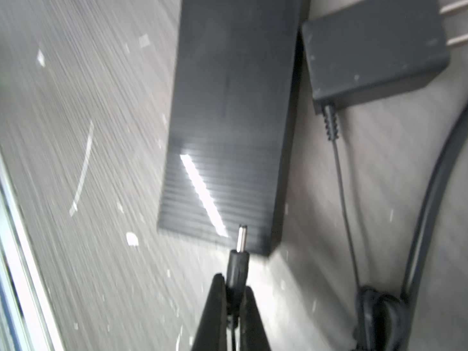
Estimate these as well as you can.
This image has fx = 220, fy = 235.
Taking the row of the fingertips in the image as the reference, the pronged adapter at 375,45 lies above it.
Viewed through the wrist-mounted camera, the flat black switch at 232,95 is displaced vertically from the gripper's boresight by 7.1 cm up.
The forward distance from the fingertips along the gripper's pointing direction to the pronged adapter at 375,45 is 3.7 cm.
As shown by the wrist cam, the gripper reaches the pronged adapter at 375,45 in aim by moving up.
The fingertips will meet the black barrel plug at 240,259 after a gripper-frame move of 0.0 cm left, 2.4 cm up and 0.3 cm back.
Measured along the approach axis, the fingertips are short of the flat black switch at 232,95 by 5.3 cm.
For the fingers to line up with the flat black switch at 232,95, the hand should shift 0.4 cm left.
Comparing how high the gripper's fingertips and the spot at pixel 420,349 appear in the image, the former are higher.
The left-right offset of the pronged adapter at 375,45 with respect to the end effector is 5.5 cm right.
